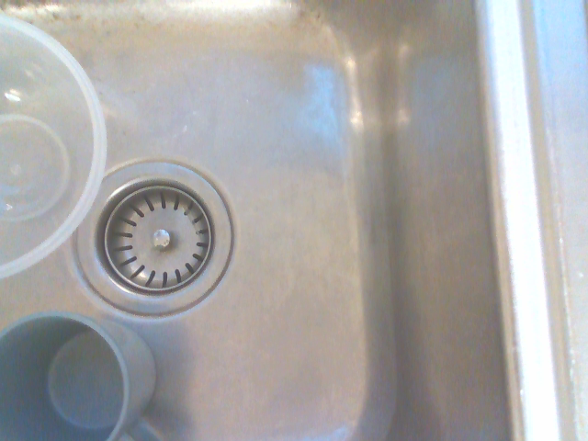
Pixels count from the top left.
The camera sees pixel (186, 395) at a depth of 33.3 centimeters.
Pixel (231, 178) appears at a camera distance of 34.6 centimeters.
Going straight from pixel (190, 95) to pixel (233, 77) covers 2.9 centimeters.
From where the picture was taken, pixel (190, 95) is about 35.1 centimeters away.
Looking through the camera, pixel (96, 219) is about 34.2 centimeters away.
The distance between the lens and pixel (233, 77) is 35.3 centimeters.
